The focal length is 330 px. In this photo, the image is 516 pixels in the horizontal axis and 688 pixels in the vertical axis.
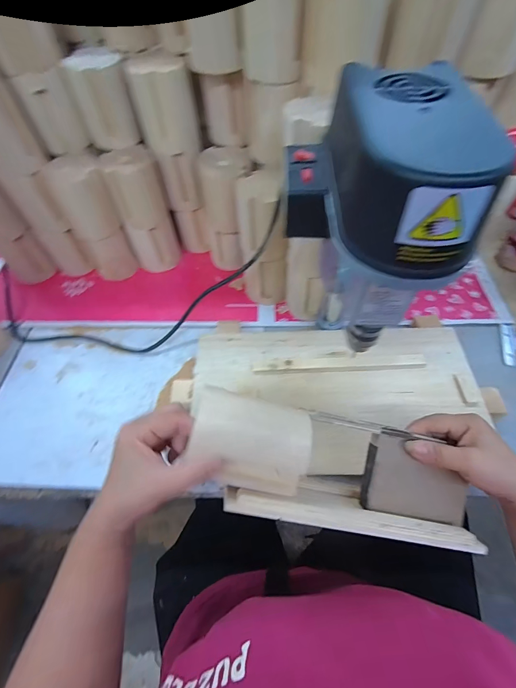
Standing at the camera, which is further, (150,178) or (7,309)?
(7,309)

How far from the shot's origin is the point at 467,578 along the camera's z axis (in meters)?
0.474

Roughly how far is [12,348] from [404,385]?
622 millimetres

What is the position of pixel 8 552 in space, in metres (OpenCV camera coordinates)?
(-0.746, 0.624, 0.978)

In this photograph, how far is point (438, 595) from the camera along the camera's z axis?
45.8 centimetres

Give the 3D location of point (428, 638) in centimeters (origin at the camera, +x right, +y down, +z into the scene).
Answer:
(10.8, 18.7, 20.8)

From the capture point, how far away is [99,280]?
62.6 centimetres

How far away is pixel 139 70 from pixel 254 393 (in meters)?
0.442

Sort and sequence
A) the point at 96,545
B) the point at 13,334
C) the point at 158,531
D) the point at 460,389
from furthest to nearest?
the point at 158,531 > the point at 13,334 > the point at 460,389 > the point at 96,545

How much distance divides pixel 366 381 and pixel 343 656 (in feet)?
1.038

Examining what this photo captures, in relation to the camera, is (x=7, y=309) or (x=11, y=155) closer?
(x=11, y=155)

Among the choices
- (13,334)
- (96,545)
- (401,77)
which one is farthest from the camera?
(13,334)

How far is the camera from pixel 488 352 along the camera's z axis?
0.500m

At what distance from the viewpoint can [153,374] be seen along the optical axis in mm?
508

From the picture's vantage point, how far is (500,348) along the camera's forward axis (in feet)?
1.655

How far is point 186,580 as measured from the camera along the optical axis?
458 millimetres

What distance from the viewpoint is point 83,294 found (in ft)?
2.001

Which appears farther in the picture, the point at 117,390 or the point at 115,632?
the point at 117,390

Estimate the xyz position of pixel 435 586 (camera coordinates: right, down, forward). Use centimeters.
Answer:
(25.1, 34.2, 46.3)

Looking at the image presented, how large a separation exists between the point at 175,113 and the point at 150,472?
47.2cm

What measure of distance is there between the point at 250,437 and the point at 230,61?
17.62 inches

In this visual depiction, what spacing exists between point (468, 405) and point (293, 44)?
47.1 centimetres

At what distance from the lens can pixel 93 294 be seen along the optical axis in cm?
61.3
